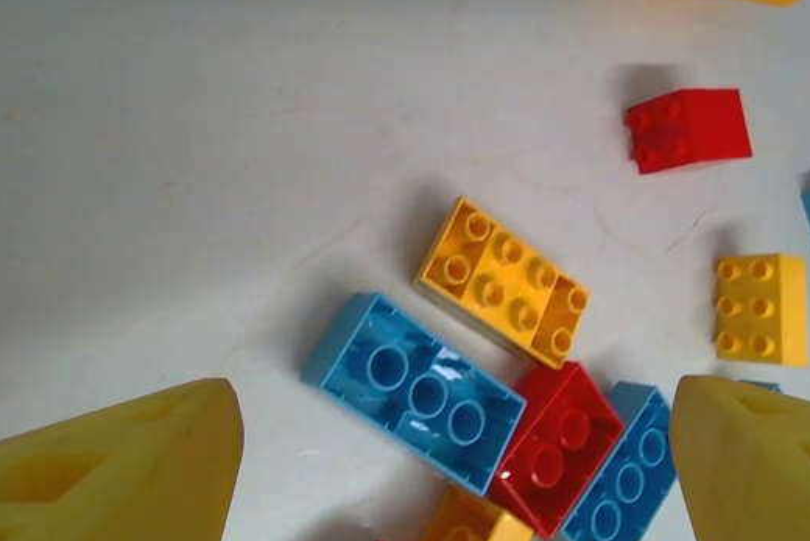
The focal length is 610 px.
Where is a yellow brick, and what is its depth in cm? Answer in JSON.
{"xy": [480, 268], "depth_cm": 20.1}
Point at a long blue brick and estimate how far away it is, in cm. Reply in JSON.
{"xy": [616, 510], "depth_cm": 20.9}
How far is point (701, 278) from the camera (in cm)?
28.4
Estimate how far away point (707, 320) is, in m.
0.281
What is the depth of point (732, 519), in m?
0.075
